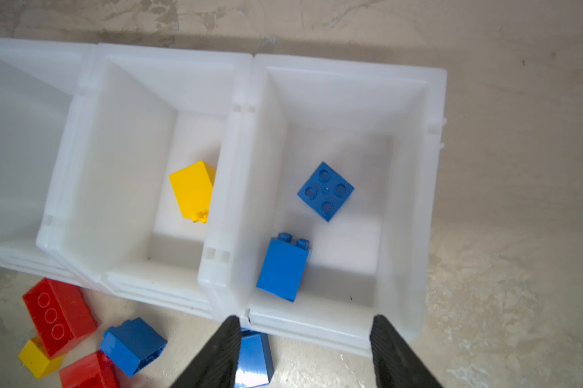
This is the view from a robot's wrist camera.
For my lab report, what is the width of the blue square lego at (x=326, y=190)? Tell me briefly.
The blue square lego at (x=326, y=190) is roughly 1.2 inches across.

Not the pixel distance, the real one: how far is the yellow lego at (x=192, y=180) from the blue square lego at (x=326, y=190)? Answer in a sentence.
As the crow flies, the yellow lego at (x=192, y=180) to the blue square lego at (x=326, y=190) is 4.5 inches.

